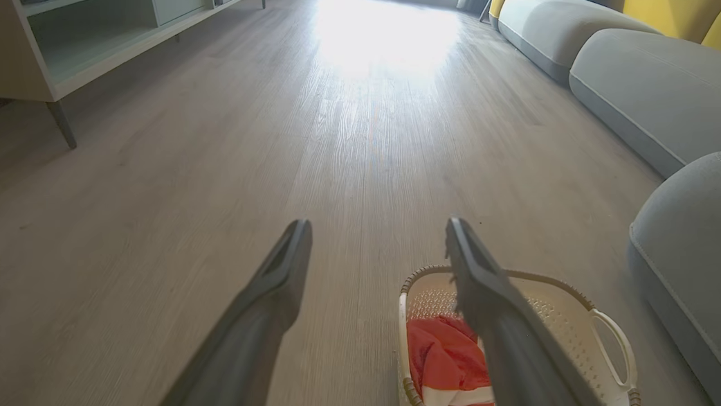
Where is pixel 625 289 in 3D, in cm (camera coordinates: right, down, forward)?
(57.9, 19.0, 69.2)

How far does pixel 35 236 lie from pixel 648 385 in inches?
46.19

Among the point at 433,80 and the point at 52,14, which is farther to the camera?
the point at 433,80

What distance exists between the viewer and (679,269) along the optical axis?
53.4cm

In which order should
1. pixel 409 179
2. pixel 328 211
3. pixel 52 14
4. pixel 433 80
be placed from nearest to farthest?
pixel 328 211
pixel 409 179
pixel 52 14
pixel 433 80

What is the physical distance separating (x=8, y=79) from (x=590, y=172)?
1.56m

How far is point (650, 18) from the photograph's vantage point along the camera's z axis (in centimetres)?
159.2

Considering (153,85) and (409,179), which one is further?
(153,85)

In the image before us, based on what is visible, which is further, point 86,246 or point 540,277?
point 86,246

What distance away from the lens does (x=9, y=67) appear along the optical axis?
0.72 metres

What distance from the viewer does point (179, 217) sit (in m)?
0.77

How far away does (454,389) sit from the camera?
46.5 cm

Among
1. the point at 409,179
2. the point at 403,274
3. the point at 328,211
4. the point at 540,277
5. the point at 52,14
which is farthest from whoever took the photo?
the point at 52,14

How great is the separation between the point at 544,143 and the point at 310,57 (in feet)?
3.69

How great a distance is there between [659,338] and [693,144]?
2.139 feet

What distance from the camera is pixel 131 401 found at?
19.46 inches

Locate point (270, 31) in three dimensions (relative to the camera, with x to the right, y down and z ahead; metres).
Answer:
(-0.509, -0.964, 1.888)

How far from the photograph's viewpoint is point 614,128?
3.994 feet

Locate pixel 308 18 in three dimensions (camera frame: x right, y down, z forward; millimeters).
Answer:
(-347, -1217, 2191)

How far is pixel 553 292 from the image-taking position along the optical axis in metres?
0.51

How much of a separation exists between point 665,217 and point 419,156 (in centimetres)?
62.1

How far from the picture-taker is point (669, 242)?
557 mm

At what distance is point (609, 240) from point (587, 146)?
0.53 m
